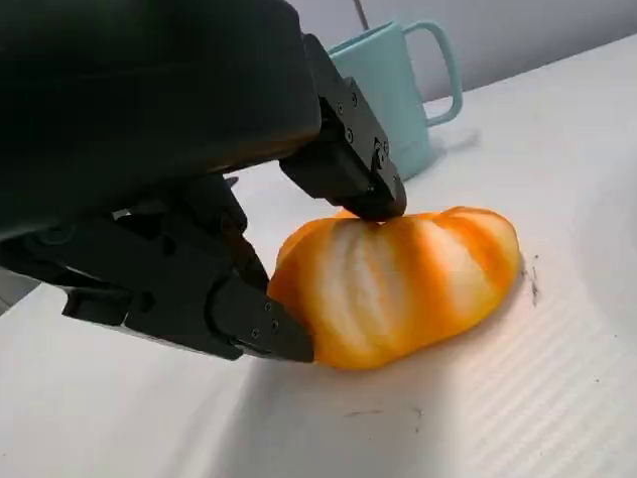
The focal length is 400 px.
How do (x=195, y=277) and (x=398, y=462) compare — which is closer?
(x=195, y=277)

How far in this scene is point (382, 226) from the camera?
0.15 meters

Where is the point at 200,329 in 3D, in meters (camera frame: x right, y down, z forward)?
(-0.029, 0.022, 0.097)

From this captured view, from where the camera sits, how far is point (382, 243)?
0.14 m

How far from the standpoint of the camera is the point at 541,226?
183mm

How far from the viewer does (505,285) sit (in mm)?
146

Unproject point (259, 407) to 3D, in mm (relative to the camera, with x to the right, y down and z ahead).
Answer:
(-24, 71, 165)

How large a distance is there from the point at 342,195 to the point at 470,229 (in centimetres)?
4.9

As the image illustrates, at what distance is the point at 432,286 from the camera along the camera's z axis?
14.0cm

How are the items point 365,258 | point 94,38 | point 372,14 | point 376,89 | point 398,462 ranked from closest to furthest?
point 94,38 → point 398,462 → point 365,258 → point 376,89 → point 372,14

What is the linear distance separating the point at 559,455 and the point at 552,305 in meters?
0.06

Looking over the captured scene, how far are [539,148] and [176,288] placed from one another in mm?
241

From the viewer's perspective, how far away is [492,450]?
0.363ft

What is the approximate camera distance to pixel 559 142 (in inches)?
9.48

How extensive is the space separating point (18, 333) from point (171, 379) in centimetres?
27.4

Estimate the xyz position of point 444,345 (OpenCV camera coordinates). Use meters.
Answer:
(0.048, 0.040, 0.149)

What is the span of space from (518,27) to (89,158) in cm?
45.6

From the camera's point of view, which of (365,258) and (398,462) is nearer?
(398,462)

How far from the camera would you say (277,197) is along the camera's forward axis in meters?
0.39

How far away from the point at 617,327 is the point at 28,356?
0.39 meters

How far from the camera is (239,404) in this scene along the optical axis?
0.17m

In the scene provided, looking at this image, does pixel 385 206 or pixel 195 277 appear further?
pixel 385 206

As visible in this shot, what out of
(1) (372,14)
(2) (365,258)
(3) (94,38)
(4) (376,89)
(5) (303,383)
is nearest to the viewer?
(3) (94,38)
